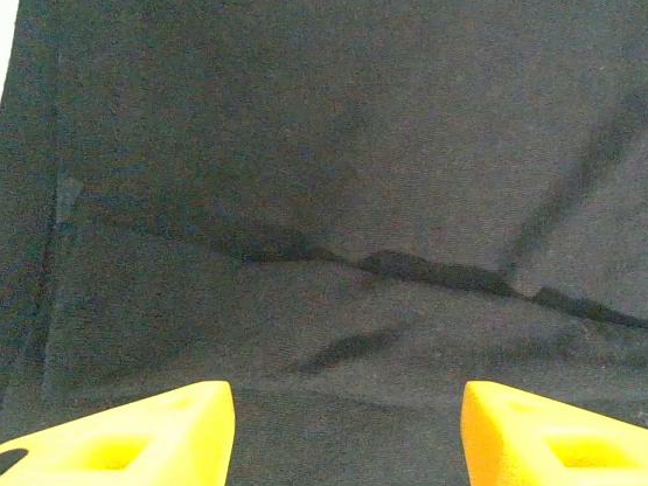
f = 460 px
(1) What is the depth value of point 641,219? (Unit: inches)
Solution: 7.1 inches
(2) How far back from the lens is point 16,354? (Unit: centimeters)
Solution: 12.6 centimeters
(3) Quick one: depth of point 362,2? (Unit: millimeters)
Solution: 143 millimeters
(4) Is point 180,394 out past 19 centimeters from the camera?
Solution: no
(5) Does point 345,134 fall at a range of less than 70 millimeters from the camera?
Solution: no
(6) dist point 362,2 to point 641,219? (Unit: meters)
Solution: 0.141 meters
